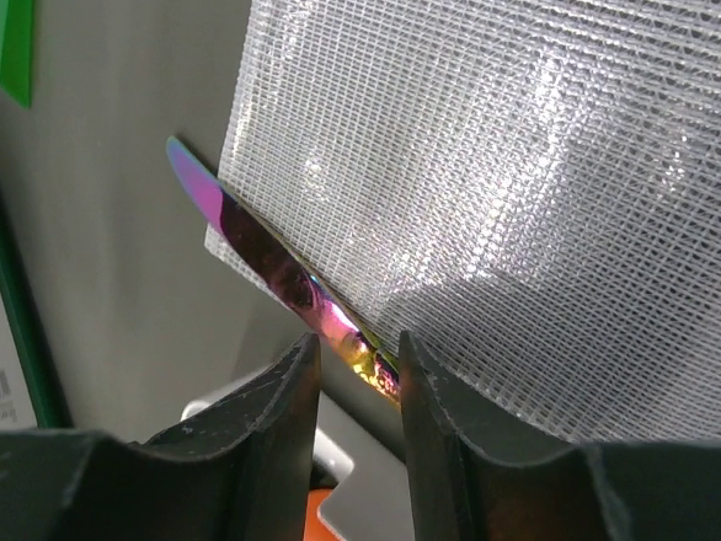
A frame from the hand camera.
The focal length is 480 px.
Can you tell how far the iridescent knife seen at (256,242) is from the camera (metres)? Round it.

0.17 m

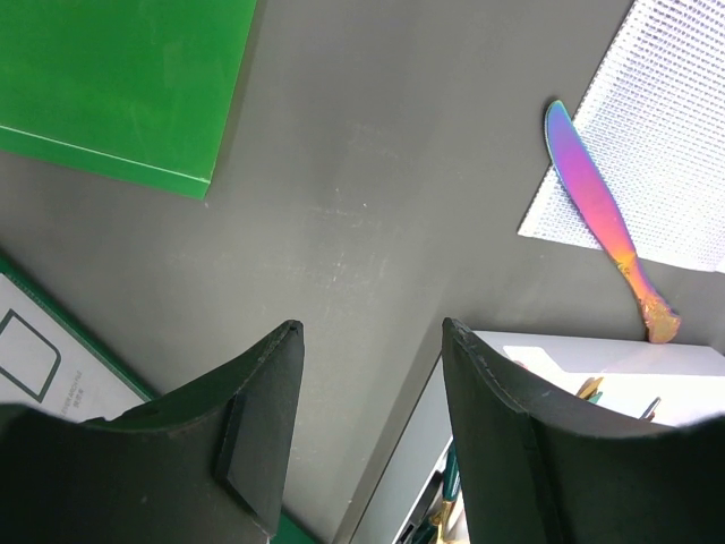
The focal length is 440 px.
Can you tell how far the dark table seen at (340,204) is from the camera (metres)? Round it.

0.19 m

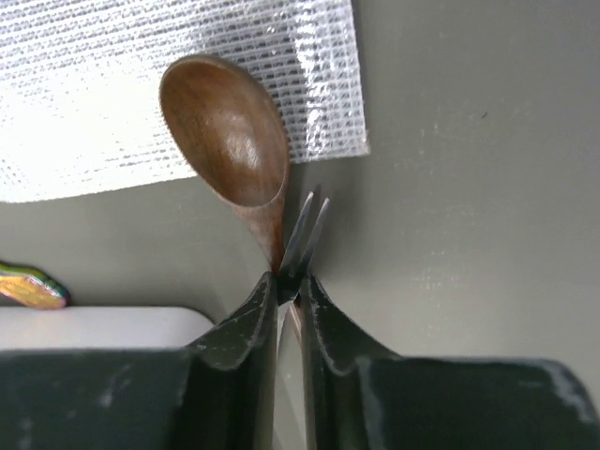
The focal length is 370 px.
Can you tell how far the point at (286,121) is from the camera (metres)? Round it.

0.11 m

